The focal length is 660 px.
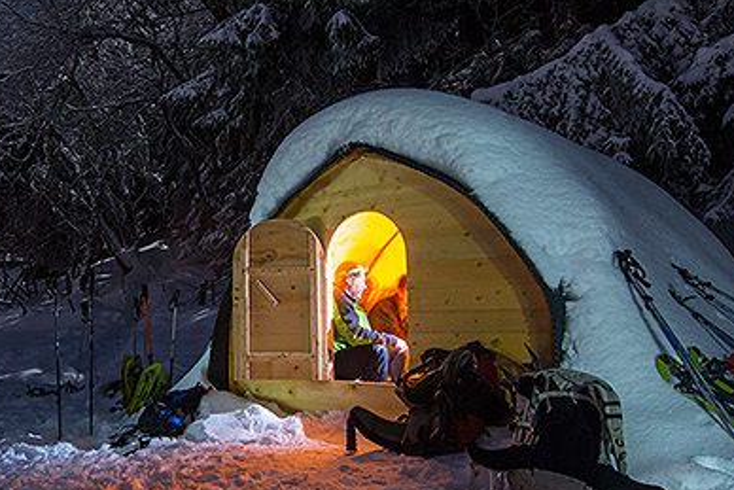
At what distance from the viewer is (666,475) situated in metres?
3.91

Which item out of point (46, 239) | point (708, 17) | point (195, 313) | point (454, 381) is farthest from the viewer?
point (46, 239)

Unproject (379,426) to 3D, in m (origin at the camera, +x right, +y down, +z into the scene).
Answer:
(0.05, 1.34, 4.98)

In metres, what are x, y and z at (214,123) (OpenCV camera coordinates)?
(-2.78, -2.19, 11.61)

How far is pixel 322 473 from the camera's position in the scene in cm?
435

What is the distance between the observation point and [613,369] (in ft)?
15.4

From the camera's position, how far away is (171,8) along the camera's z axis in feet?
45.8

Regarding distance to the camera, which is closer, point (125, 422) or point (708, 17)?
point (125, 422)

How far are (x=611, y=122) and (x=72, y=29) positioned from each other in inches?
385

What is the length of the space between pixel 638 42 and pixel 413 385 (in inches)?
259

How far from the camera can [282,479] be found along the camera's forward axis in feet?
13.8

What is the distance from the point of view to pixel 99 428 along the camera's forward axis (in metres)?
6.10

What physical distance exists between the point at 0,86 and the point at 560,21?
33.6ft

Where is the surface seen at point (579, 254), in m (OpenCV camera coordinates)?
(1.41, 0.07, 5.05)

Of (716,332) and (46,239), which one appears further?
(46,239)

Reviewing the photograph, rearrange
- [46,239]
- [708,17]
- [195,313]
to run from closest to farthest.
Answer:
[708,17] < [195,313] < [46,239]

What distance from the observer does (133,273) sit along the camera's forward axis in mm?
13715

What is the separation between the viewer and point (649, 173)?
383 inches

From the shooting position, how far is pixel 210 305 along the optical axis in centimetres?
1240

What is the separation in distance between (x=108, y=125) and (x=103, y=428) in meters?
9.32

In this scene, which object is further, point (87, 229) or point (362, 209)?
point (87, 229)

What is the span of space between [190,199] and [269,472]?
12778 millimetres

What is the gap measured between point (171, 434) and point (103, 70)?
10.7m
